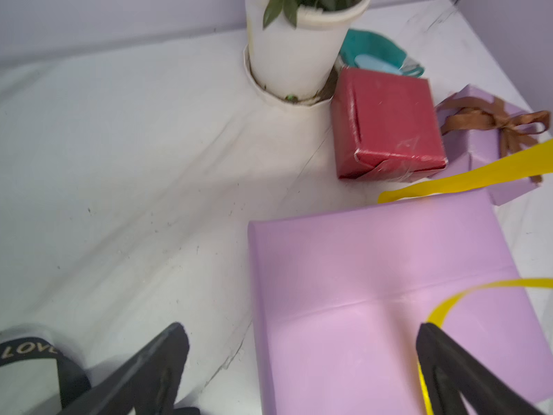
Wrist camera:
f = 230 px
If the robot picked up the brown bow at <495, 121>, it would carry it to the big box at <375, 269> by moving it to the left in the frame.
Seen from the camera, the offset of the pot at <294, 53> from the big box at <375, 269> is 6.9cm to the left, 22.7cm up and 11.1cm forward.
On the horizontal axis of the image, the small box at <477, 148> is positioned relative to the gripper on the right.
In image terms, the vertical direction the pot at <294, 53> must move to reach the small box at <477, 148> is down.
